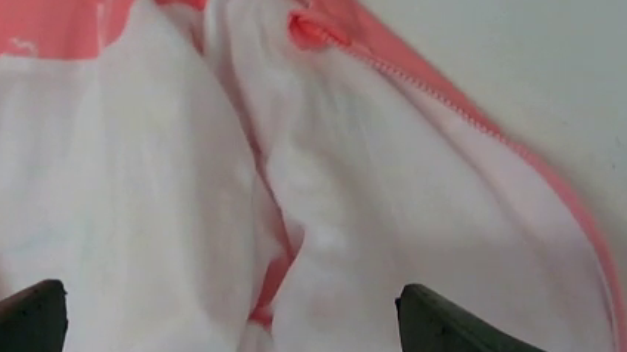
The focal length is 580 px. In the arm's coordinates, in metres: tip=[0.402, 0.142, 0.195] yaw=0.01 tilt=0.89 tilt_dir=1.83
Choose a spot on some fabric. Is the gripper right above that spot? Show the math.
Fabric: pixel (107, 83)
Going straight down, the gripper lands at: (322, 257)
Error right in the image ≈ -0.130 m
Error up in the image ≈ 0.094 m
Image right, in the arm's axes = (cos(yaw), sin(yaw)) = (cos(0.01), sin(0.01)) = (1.000, 0.010)
Image up, in the arm's axes = (-sin(yaw), cos(yaw)) = (-0.010, 1.000)
Move = error right · image right + error up · image up = -0.130 · (1.000, 0.010) + 0.094 · (-0.010, 1.000) = (-0.131, 0.093) m
Goal = tip + move = (0.402, 0.142) + (-0.131, 0.093) = (0.271, 0.235) m
Length of the move = √((-0.131)² + 0.093²) = 0.161 m
Lined up (within 0.02 m)? 0.161 ≥ 0.02, so no
